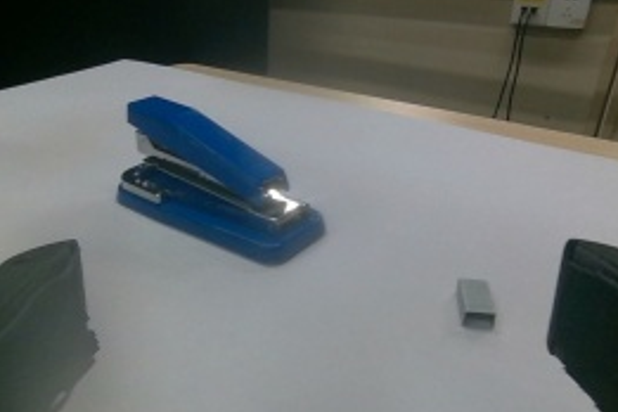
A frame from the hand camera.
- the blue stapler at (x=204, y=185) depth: 29 centimeters
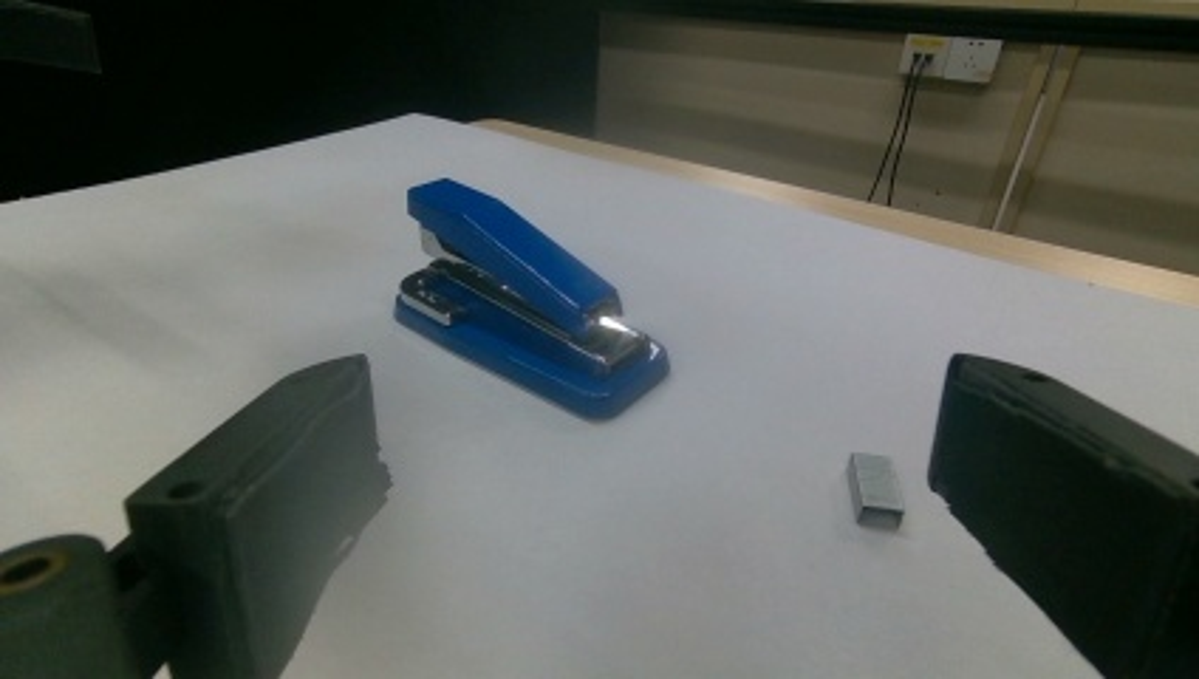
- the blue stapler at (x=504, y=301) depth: 27 centimeters
